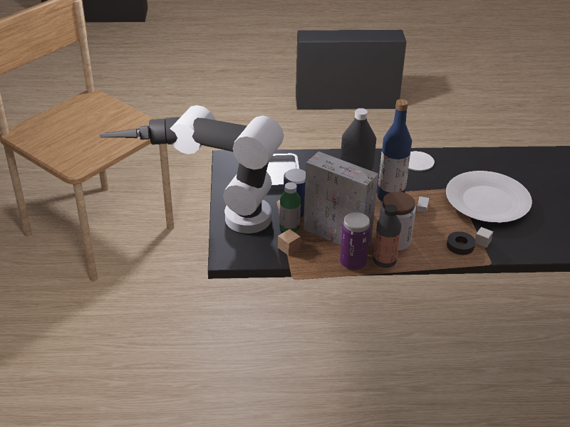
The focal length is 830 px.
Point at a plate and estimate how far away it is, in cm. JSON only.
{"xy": [489, 196], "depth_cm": 230.6}
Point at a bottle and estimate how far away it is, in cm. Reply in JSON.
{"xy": [290, 208], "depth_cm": 212.5}
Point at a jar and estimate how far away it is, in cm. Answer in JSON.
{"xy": [355, 240], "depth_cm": 200.1}
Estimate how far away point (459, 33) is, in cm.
455.0
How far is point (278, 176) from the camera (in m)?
2.365
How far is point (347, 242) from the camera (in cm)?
201.4
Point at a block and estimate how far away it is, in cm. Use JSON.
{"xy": [422, 204], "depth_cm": 224.9}
